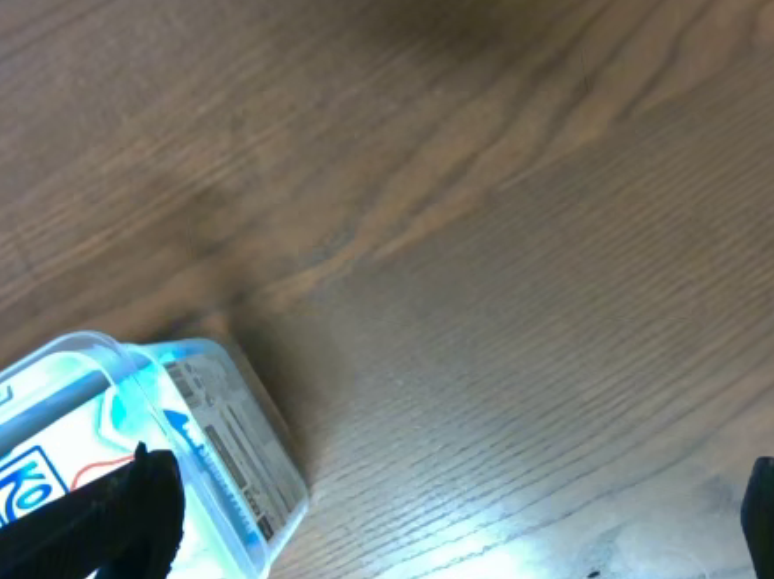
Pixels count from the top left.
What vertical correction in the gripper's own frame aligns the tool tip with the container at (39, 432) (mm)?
down by 108
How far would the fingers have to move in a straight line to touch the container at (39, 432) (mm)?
282
